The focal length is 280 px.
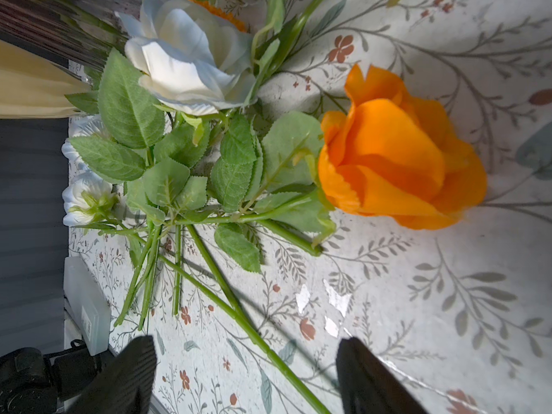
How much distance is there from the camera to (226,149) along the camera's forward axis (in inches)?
7.60

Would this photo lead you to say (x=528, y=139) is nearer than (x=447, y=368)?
Yes

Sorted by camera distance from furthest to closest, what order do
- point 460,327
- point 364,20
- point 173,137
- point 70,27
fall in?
point 70,27, point 173,137, point 364,20, point 460,327

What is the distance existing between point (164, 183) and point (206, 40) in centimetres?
10.9

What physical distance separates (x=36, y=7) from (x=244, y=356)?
32.1 cm

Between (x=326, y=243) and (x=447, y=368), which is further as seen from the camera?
(x=326, y=243)

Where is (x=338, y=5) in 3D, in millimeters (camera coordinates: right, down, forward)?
(37, -114, 167)

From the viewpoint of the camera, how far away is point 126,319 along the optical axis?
1.298 ft

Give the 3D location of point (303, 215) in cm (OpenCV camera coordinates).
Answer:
(1.6, 0.4, 17.7)

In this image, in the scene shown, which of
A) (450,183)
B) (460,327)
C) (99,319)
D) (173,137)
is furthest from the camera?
(99,319)

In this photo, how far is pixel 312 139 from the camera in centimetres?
15.6

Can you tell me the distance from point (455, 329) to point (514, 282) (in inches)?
1.23

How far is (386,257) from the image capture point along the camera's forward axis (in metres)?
0.156

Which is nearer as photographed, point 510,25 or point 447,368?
point 510,25

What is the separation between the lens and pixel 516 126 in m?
0.121

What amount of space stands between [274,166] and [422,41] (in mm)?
95

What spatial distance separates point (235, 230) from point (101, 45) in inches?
8.29

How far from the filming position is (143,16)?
141mm

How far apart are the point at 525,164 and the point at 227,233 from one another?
6.91 inches

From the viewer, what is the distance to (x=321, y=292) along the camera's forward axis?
0.600 feet

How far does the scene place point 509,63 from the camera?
0.399 feet

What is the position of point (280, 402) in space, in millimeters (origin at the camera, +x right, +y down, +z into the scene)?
(2, 131, 209)

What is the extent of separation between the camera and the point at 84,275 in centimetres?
50.1
